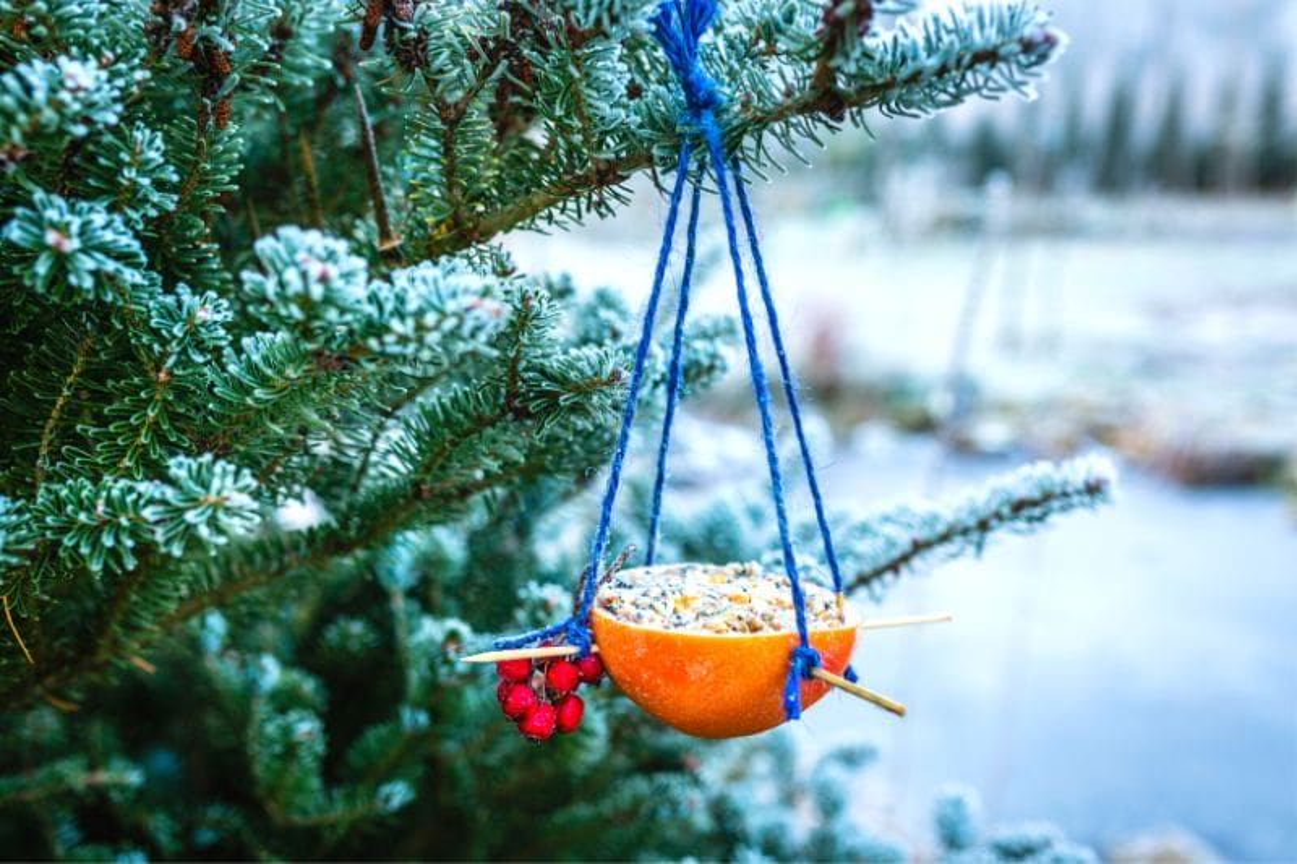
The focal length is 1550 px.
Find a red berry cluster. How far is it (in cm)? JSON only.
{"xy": [545, 692], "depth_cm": 47.6}
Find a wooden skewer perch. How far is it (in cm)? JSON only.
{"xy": [595, 647], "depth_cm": 48.6}
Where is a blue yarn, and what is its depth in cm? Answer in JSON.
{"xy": [767, 420], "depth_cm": 47.4}
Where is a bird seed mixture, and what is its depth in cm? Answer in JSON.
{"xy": [714, 598], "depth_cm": 50.7}
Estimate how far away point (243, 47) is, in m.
0.448
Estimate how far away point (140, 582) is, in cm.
49.3
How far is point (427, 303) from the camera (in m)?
0.387
